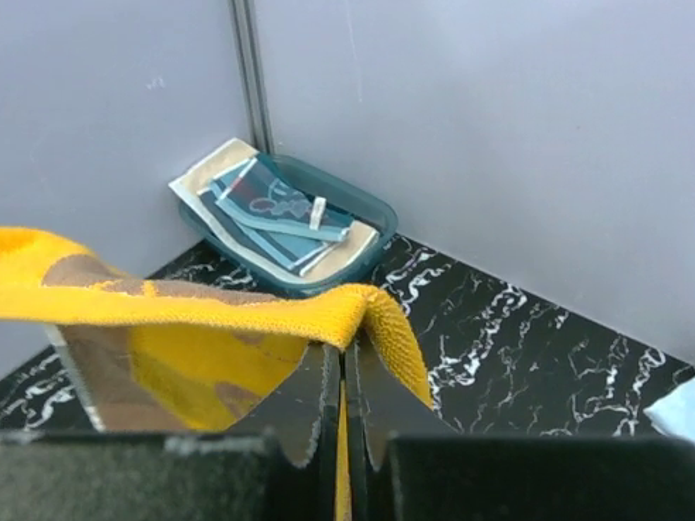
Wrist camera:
When you look at this photo, can you tell me which of the two, the spot at pixel x=599, y=167 or the spot at pixel x=479, y=346, is positioned farther away from the camera that took it?
the spot at pixel x=479, y=346
How far away from the viewer does the spot at pixel x=254, y=448 sit?
0.036 m
depth from camera for the spot at pixel x=147, y=189
0.916 m
